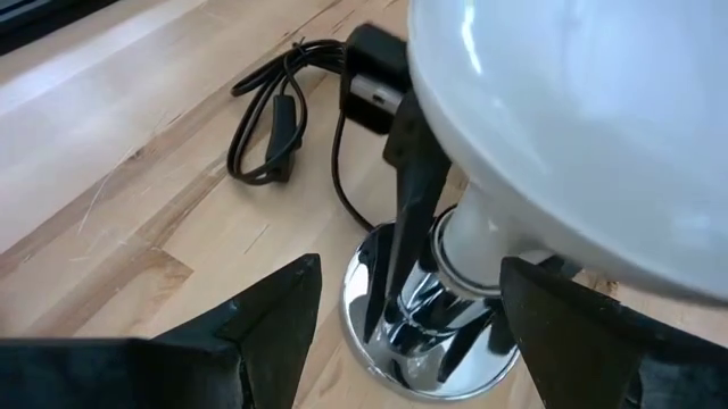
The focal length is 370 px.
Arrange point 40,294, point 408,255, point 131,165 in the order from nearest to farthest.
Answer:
point 408,255
point 40,294
point 131,165

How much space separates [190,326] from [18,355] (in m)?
0.029

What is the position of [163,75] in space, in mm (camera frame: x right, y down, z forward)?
(-154, -100, 276)

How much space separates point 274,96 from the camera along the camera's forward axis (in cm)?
27.7

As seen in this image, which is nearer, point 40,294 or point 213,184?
point 40,294

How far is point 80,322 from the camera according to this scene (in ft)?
0.580

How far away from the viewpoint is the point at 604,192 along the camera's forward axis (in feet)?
0.244

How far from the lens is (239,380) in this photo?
0.192 ft

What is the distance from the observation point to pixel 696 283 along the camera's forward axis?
0.069 metres

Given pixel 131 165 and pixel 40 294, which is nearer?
pixel 40 294

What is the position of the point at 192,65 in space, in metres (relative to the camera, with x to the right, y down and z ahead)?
(-0.136, -0.112, 0.286)

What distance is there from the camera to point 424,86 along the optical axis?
0.284 feet

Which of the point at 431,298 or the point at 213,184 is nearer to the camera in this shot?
the point at 431,298

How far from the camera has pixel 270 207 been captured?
225 mm

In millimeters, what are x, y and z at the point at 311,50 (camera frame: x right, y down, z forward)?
(-46, -129, 301)

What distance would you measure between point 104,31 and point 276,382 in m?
0.344

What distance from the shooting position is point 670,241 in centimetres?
7.1

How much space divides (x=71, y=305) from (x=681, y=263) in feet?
0.780

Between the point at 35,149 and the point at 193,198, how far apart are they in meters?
0.105

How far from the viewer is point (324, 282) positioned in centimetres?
20.4

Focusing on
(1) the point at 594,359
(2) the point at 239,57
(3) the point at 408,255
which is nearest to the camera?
(1) the point at 594,359

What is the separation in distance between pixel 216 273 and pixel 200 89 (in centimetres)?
15.0

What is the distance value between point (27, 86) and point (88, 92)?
0.125 feet
